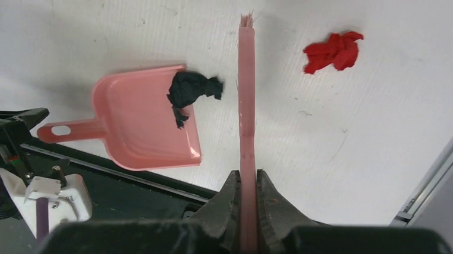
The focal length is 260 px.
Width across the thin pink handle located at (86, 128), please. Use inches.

1.0 in

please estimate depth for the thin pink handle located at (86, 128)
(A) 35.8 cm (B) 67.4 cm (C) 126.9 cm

(A)

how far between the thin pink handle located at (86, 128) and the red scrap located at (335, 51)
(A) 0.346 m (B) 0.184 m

(A)

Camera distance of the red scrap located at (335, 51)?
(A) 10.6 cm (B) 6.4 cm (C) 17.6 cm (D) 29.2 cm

(D)

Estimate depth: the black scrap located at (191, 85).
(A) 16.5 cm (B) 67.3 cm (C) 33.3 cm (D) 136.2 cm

(C)

